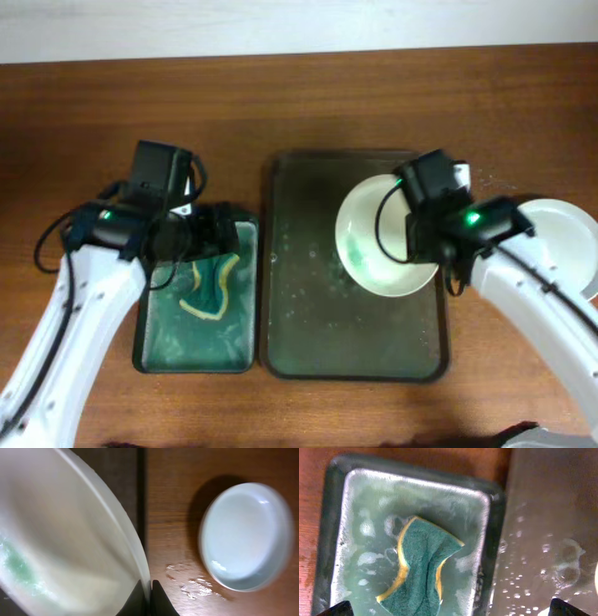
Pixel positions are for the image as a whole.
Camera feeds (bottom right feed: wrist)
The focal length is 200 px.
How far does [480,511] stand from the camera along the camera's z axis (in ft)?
0.835

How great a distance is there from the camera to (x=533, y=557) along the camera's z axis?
0.276 m

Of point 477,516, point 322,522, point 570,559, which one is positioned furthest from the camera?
point 570,559

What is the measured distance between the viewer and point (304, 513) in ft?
0.752

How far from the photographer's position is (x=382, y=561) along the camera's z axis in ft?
0.788

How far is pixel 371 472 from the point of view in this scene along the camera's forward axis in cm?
23.3

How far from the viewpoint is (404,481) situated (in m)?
0.239

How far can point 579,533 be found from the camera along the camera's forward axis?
11.26 inches

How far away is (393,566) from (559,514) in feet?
0.783

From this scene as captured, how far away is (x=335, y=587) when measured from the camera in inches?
9.18

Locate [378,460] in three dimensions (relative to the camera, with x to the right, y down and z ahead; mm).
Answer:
(-77, -79, 224)

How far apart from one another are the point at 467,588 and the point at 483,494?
4.89 inches

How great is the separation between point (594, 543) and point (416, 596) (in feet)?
0.890

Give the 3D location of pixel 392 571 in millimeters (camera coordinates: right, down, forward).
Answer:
(-68, 48, 243)

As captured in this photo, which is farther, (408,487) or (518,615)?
(518,615)

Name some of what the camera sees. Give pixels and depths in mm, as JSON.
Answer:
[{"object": "basin", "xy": [325, 546], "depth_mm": 224}, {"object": "wet tray", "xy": [543, 522], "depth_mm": 276}]

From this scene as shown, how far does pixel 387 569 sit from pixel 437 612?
81 millimetres

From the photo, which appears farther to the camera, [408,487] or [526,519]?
[526,519]
